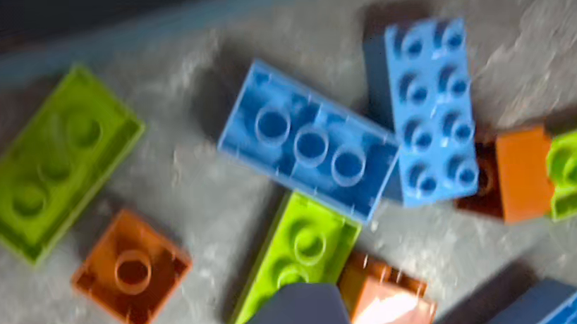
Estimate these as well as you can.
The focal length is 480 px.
Prompt: Which way across the photo must the small orange brick at (135, 269) be dragged so that it reaches the green brick at (314, 237)? Answer right or left.
Response: right

Prompt: Considering only width, is the small orange brick at (135, 269) narrow enough to pass between fingers opened to 5 centimeters?
Response: yes

Prompt: Quick one: in the image, is the orange-brown brick at (389, 304) right of the small orange brick at (135, 269) or left of it?
Response: right

Prompt: Which way, left or right, should the small lime green lego at (55, 166) be dragged across the image to reach the orange-brown brick at (389, 304)?
Response: right

Prompt: Looking from the small orange brick at (135, 269) in the image, is the small lime green lego at (55, 166) up or down?
Response: up

